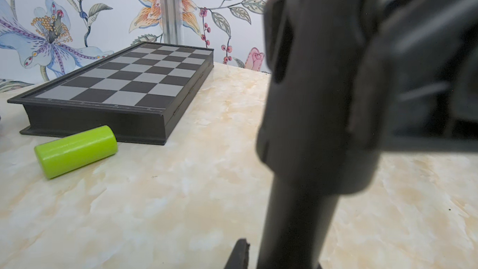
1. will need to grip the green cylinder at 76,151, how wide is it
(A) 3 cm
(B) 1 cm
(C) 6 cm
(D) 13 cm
A
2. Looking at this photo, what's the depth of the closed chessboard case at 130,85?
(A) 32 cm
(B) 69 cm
A
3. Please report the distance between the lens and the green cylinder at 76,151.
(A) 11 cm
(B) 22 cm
B
